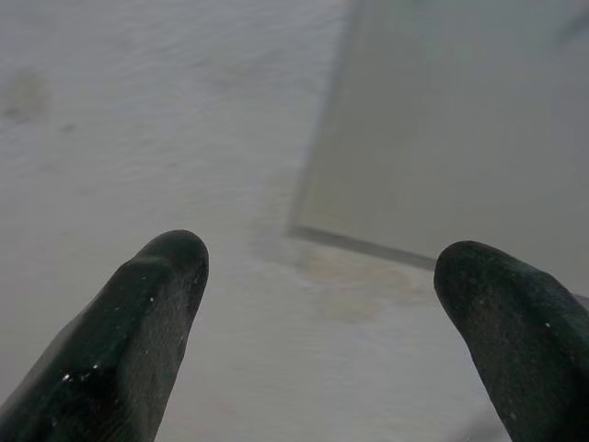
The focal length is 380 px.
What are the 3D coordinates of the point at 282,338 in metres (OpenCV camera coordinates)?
(-0.009, 0.069, 0.220)

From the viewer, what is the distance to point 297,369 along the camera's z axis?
228 millimetres

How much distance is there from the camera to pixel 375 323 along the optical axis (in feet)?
0.70

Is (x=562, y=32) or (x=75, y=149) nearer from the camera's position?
(x=562, y=32)

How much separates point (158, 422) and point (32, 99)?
0.17 m

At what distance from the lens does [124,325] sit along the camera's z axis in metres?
0.06

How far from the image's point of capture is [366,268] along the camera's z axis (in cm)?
19.8

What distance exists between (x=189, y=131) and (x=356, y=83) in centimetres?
7.9

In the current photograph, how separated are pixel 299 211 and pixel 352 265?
0.136 feet

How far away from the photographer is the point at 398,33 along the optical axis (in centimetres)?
15.2

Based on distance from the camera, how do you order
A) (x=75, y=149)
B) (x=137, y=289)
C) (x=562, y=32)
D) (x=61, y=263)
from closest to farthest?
1. (x=137, y=289)
2. (x=562, y=32)
3. (x=75, y=149)
4. (x=61, y=263)

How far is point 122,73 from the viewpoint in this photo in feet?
0.54

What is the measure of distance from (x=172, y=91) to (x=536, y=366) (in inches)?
6.49

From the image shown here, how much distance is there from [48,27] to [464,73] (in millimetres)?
178

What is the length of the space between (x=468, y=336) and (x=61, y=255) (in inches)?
8.12

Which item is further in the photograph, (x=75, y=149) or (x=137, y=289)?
(x=75, y=149)

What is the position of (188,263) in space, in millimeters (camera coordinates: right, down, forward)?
(-26, 10, 86)

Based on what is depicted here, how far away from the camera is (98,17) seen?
157 mm

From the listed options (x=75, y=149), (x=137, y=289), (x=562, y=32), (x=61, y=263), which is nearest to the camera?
(x=137, y=289)

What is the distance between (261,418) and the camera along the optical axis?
24.6 centimetres

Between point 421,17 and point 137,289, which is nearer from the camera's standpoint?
point 137,289

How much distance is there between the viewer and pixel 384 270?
7.80 inches

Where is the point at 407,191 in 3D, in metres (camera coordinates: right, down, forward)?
(0.051, -0.014, 0.178)
